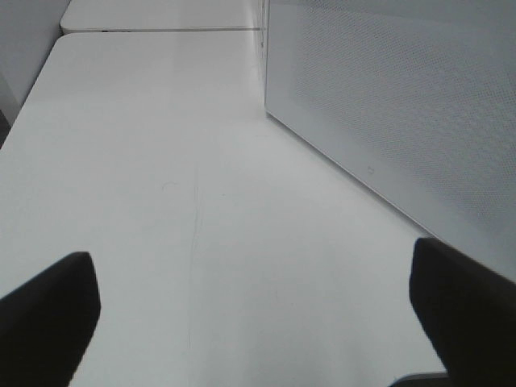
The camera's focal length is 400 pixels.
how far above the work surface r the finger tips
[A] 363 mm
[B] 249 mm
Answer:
B
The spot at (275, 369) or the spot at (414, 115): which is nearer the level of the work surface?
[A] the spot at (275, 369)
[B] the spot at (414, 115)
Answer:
A
